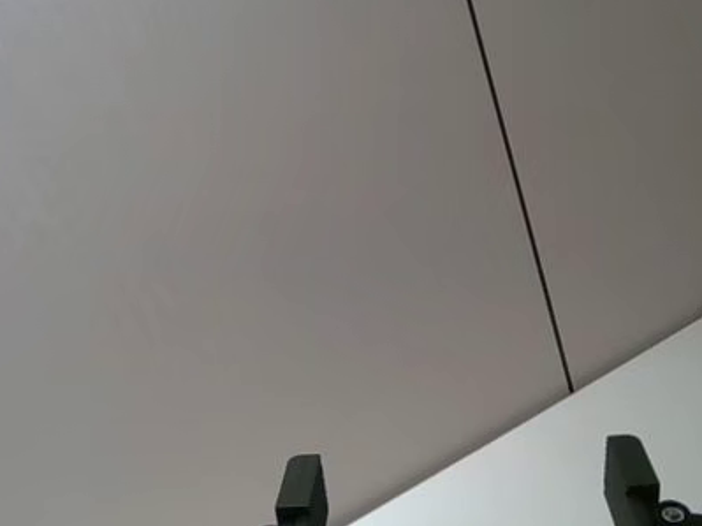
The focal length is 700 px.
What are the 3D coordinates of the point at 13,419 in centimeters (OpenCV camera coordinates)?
(-20.7, 9.6, 45.6)

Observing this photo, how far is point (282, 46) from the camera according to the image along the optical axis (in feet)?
1.523

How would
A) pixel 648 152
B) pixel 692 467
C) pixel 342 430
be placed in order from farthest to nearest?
pixel 648 152
pixel 342 430
pixel 692 467

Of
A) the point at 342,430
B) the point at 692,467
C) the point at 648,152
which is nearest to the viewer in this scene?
the point at 692,467

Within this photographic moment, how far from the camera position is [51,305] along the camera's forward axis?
450mm

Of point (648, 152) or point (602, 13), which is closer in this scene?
point (602, 13)

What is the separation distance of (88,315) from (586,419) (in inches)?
14.92

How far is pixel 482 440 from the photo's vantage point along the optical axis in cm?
57.5

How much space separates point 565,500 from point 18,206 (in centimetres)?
40.3

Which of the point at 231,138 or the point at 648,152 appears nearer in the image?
the point at 231,138

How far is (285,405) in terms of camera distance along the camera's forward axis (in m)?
0.513

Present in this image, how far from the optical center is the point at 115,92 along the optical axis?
43.8 cm

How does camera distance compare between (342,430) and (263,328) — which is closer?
(263,328)

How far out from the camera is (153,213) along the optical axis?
0.458 meters

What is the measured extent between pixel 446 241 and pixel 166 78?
0.753ft

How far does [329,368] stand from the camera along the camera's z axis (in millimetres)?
519

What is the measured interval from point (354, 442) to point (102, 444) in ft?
0.576

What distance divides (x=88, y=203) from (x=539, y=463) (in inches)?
14.42

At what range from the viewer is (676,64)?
57.1 centimetres

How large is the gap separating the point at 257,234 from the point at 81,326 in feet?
0.404

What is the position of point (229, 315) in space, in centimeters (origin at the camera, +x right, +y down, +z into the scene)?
(-8.1, 3.6, 48.8)

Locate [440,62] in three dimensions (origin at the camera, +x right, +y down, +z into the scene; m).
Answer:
(0.066, -0.148, 0.502)

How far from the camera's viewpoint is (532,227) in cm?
55.4
